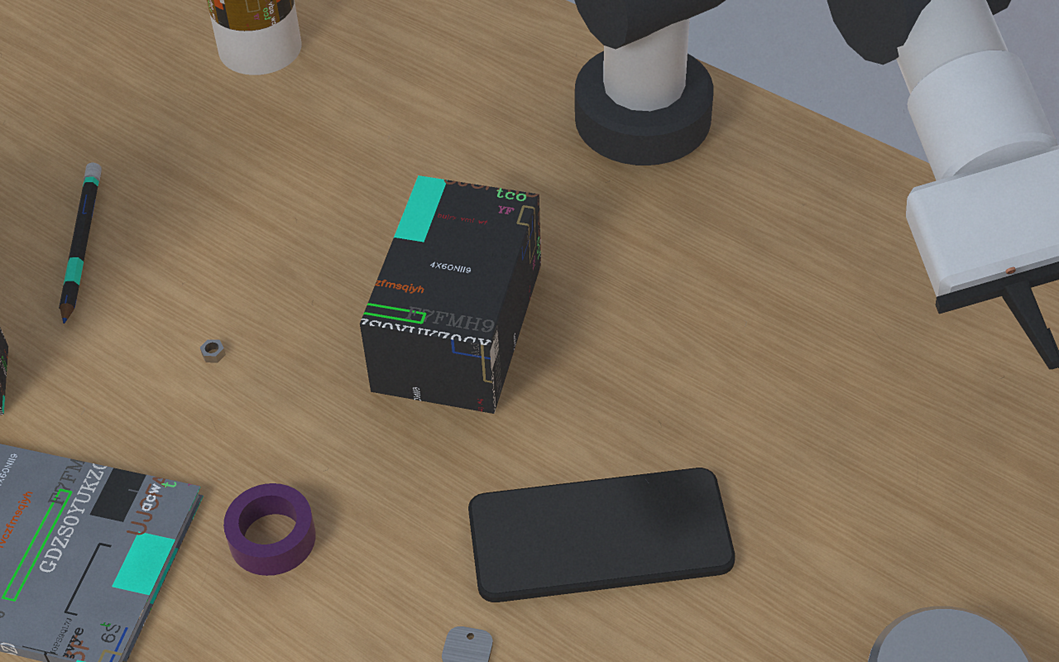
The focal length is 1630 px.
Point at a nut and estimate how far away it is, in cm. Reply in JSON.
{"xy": [212, 346], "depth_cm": 99.9}
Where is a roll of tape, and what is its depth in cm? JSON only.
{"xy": [278, 551], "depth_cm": 88.5}
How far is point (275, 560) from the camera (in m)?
0.89
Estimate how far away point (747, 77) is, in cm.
233.5
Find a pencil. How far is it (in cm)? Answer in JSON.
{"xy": [79, 240], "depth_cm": 104.9}
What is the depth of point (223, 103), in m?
1.14
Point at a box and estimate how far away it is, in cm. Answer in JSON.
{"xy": [452, 294], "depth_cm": 93.9}
